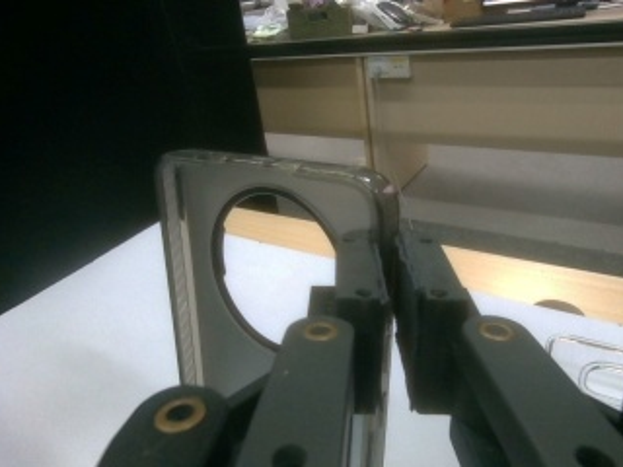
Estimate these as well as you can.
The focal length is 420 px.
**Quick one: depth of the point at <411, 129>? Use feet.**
5.6 feet

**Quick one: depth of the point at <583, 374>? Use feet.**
0.8 feet

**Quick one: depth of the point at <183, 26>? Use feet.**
4.5 feet

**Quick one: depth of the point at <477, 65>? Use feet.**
4.7 feet

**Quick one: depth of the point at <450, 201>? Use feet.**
6.4 feet

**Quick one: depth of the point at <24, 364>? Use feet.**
1.4 feet

